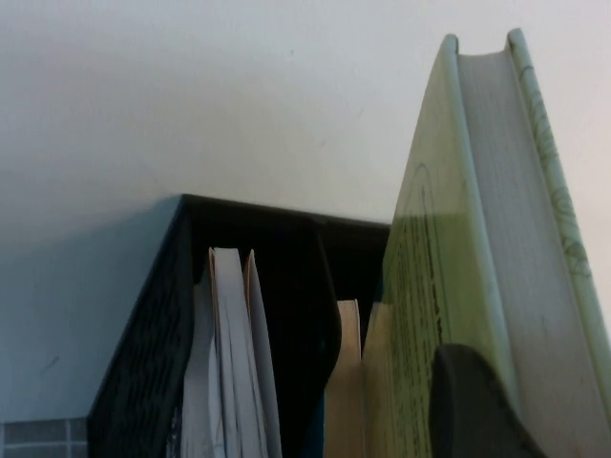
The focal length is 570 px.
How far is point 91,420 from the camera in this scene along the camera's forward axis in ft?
1.625

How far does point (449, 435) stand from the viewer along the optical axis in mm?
76

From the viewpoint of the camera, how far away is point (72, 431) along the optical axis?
0.514 m

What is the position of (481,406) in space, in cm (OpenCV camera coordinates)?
(2.6, 2.4, 8.3)

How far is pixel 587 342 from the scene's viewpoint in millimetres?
109

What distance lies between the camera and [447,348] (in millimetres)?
105

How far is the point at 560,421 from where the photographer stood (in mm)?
90

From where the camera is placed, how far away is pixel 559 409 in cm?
9.1

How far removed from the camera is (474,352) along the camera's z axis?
0.103m

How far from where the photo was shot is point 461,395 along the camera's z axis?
8.7 cm
